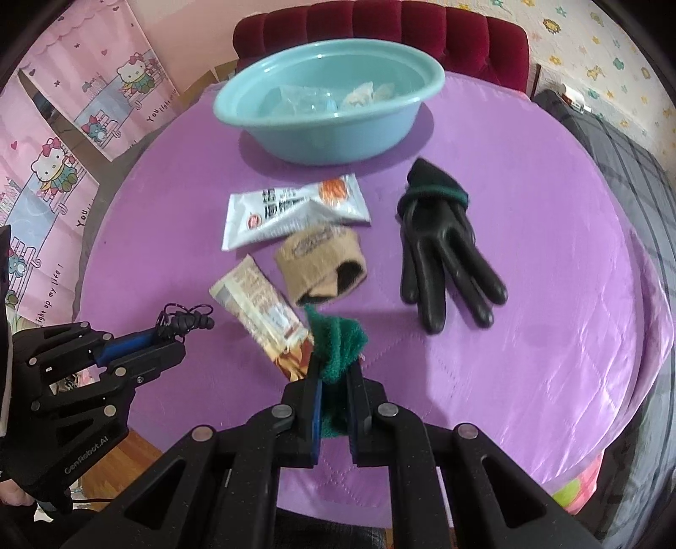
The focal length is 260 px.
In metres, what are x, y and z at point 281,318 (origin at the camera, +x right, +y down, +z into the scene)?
(-0.038, 0.019, 0.189)

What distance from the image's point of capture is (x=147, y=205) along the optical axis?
306 millimetres

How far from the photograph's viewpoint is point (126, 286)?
263 mm

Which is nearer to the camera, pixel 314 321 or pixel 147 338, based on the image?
pixel 314 321

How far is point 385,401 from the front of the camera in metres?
0.085

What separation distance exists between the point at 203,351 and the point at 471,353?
23.3 cm

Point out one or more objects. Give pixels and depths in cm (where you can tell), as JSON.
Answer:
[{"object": "tan knitted sleeve", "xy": [320, 262], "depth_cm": 18.4}, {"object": "round table", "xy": [527, 338], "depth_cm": 16.9}, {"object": "red padded chair", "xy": [380, 30]}, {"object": "white snack packet", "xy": [292, 210], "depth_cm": 21.8}, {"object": "black glove", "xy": [444, 262], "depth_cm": 18.1}, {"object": "teal basin", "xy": [330, 110]}]

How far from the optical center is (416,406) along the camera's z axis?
17.4 cm

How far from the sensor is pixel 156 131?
0.383m

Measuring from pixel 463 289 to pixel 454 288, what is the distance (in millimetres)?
27

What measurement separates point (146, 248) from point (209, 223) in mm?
107

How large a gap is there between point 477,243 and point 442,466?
200mm

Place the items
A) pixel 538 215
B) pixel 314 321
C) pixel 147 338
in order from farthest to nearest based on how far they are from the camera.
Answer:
1. pixel 538 215
2. pixel 147 338
3. pixel 314 321

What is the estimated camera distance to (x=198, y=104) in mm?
398

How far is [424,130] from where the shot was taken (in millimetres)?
272

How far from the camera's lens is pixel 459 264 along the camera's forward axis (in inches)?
6.86

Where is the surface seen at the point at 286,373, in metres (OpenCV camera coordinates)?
(-0.035, 0.059, 0.183)

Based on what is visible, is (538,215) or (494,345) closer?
(494,345)
